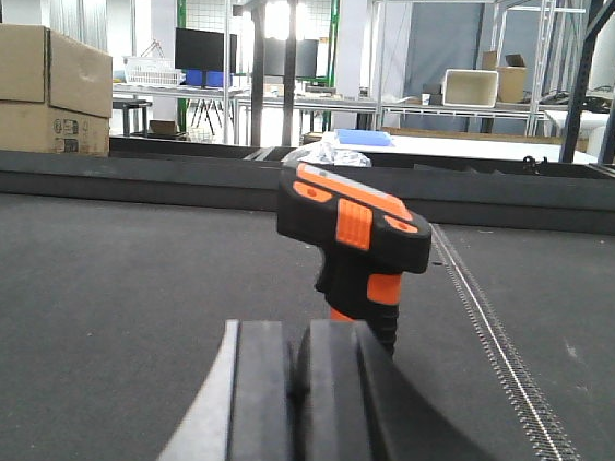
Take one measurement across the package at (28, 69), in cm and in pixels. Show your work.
True span ≈ 21.4 cm
Edge pixels: (24, 150), (31, 26)
Span in the image = √((31 − 24)² + (150 − 26)²) = 124 px
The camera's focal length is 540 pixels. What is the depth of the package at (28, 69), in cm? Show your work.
Depth = focal length × true span ÷ span in the image = 540 × 21.4 ÷ 124 = 93.2 cm
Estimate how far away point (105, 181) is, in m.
0.956
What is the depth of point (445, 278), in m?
0.666
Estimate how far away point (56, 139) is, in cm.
100.4
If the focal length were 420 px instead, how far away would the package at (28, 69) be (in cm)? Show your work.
Depth = focal length × true span ÷ span in the image = 420 × 21.4 ÷ 124 = 72.5 cm
